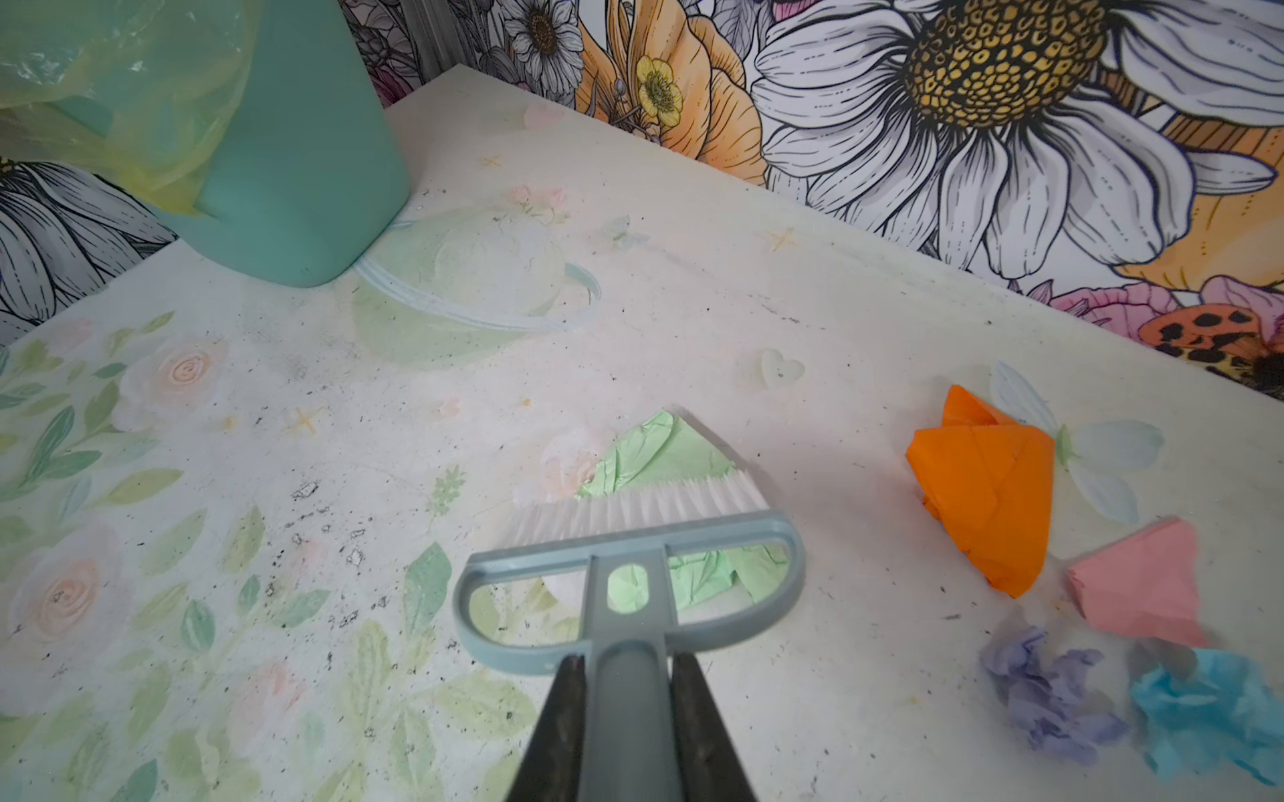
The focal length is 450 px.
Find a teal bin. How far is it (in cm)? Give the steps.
Position in the image: (305, 190)
Edge pixels: (246, 273), (359, 56)
Apparent size = √((359 − 246)² + (273 − 56)²) = 245 px
True size ≈ 20.4 cm
Distance = focal length × true size / apparent size = 450 × 20.4 / 245 = 37.5 cm
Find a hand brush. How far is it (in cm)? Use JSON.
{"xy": [649, 524], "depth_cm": 12.8}
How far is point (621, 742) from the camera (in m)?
0.068
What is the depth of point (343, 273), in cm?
43.3
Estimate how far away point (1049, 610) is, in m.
0.255
